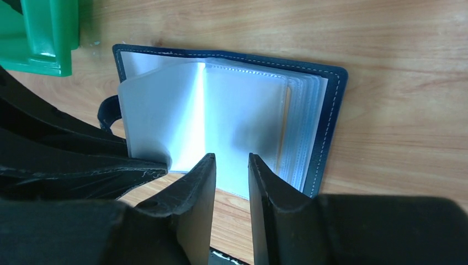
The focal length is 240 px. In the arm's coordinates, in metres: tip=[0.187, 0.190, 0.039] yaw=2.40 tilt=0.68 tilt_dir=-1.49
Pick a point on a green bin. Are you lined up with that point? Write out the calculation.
Green bin: at (40, 36)
Where the gripper would land, going straight down: (237, 146)
Gap right in the image ≈ -0.159 m
Gap up in the image ≈ 0.071 m
Image right, in the arm's axes = (cos(yaw), sin(yaw)) = (cos(2.40), sin(2.40)) = (-0.737, 0.675)
Image up, in the arm's axes = (-sin(yaw), cos(yaw)) = (-0.675, -0.737)
Move = gap right × image right + gap up × image up = -0.159 × (-0.737, 0.675) + 0.071 × (-0.675, -0.737) = (0.069, -0.160) m
Goal = tip + move = (0.187, 0.190) + (0.069, -0.160) = (0.256, 0.030) m
Distance to move = √(0.069² + (-0.160)²) = 0.174 m
Lined up (within 0.02 m)? 0.174 ≥ 0.02, so no
